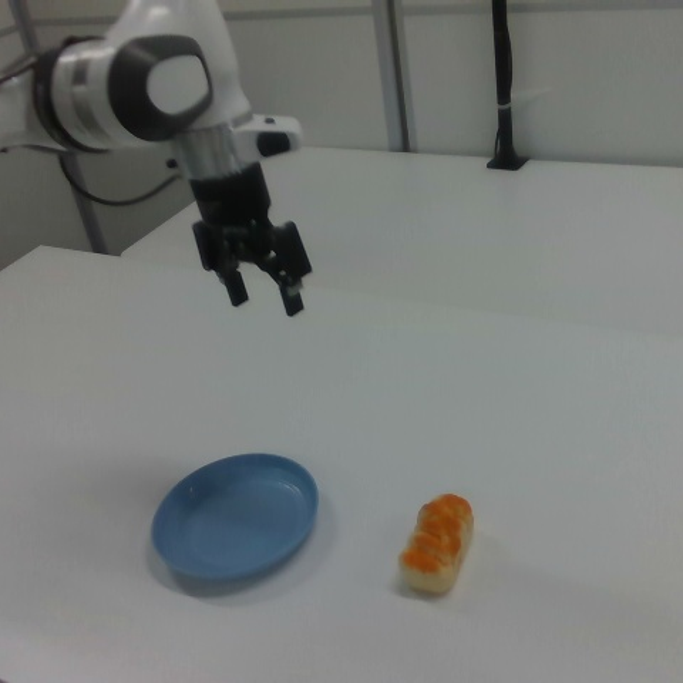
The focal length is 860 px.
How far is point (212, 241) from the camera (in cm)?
97.0
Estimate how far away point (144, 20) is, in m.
0.764
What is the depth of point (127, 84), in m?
0.731
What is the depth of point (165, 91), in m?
0.753
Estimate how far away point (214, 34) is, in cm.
81.1
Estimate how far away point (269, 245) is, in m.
0.918
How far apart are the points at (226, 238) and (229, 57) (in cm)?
18.8
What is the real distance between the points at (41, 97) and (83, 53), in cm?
5.8
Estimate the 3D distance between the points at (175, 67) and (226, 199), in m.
0.152
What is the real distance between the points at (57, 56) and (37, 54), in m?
0.039
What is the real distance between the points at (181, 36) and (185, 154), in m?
0.114
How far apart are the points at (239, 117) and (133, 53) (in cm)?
13.5
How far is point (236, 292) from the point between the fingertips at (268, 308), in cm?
4.6
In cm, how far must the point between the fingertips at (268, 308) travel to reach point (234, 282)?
5.2
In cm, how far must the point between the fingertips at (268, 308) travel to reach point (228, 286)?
5.3
